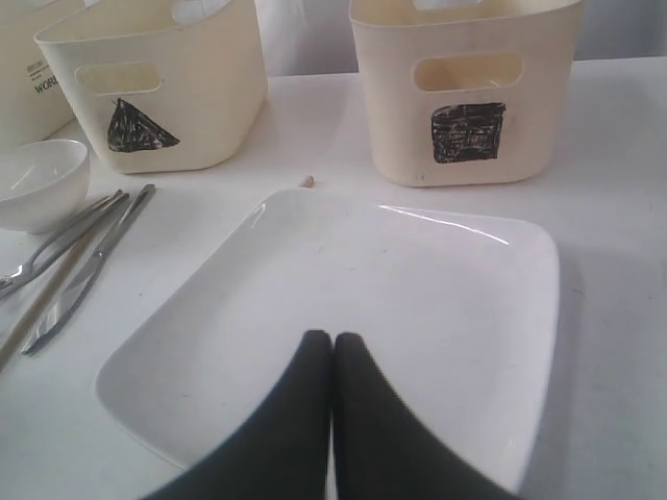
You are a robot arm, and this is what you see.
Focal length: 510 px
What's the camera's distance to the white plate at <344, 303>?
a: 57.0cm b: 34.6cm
b
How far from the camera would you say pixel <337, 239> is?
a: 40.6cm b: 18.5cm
a
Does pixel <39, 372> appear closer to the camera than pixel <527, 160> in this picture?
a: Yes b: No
a
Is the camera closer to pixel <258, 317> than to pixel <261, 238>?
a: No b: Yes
b
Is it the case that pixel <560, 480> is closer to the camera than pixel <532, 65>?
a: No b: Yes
b
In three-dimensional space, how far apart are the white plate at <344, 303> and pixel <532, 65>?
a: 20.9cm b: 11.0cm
a
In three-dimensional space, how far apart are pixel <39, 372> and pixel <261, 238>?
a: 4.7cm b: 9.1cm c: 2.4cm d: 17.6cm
d
